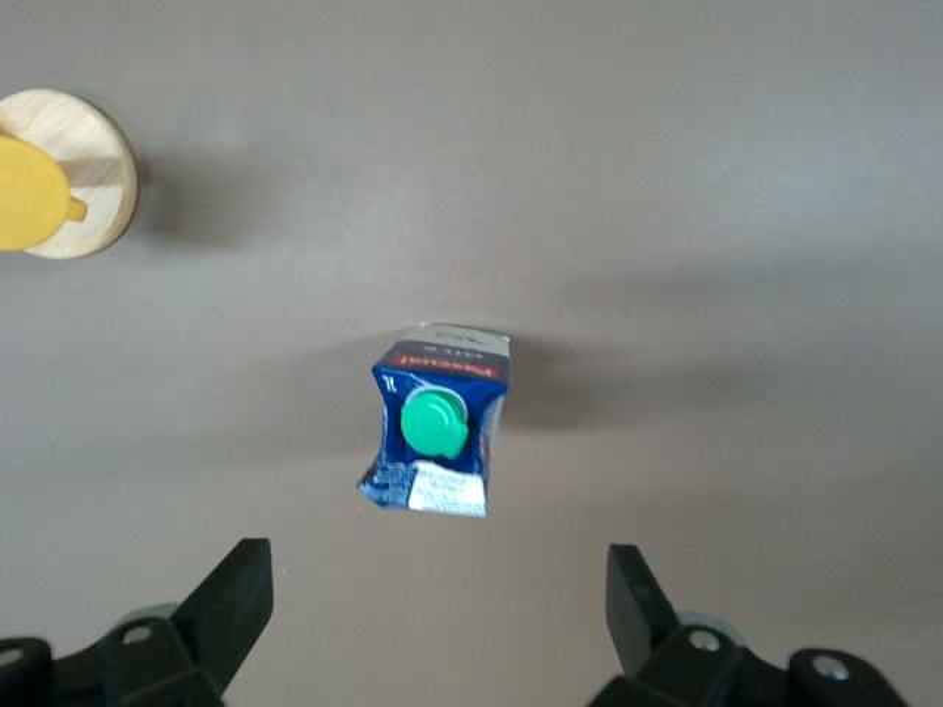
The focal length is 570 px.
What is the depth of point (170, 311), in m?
0.484
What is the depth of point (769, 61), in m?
0.429
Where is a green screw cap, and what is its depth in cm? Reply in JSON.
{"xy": [433, 419], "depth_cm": 28.4}
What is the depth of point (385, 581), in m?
0.523
